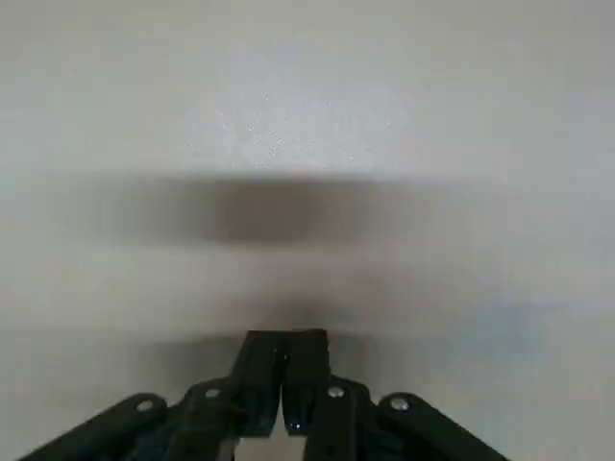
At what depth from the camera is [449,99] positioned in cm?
15.2

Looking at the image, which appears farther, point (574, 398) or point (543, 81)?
point (574, 398)

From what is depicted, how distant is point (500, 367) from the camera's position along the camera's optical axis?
17.2 centimetres

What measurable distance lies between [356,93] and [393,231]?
0.059 metres

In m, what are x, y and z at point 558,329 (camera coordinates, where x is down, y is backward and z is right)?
(0.044, -0.170, 0.115)

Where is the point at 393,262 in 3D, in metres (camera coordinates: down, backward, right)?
(0.012, -0.162, 0.036)

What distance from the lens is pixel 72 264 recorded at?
15.6 centimetres

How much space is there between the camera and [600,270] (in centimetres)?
16.6

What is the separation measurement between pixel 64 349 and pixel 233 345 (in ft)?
0.241

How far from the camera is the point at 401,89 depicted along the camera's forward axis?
0.493 ft

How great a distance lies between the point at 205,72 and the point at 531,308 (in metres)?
0.174

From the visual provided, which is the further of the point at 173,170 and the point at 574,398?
the point at 574,398

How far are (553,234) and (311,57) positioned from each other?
12.9 cm

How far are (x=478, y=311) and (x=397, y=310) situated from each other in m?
0.037

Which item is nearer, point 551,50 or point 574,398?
point 551,50

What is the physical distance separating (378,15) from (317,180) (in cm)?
6.9

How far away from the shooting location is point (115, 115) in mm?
147

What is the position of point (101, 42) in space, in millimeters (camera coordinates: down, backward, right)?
(-74, -143, -81)

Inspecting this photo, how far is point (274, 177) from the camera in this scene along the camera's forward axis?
154 millimetres

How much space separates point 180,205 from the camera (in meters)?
0.154

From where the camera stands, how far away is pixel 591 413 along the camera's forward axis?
0.178 metres
